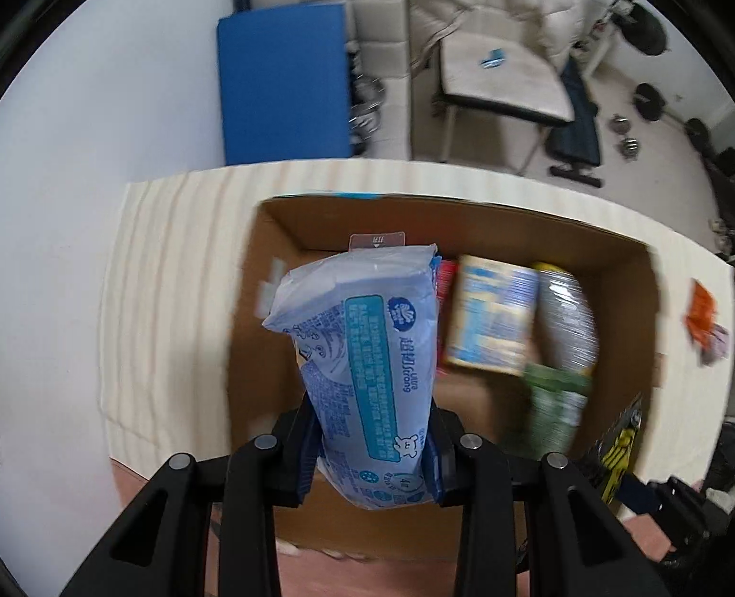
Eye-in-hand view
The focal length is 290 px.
Q1. Say how far the green pack at pixel (554,405) is from point (524,256).
A1. 13.6 centimetres

Q2. How far would I have to move to get from the open cardboard box at pixel (278,252) to the striped table at pixel (173,281) in a straight line?
A2. 18.5 centimetres

Q3. Could you estimate how far the light blue tissue pack at pixel (364,357) is from the camera?
A3. 7.7 centimetres

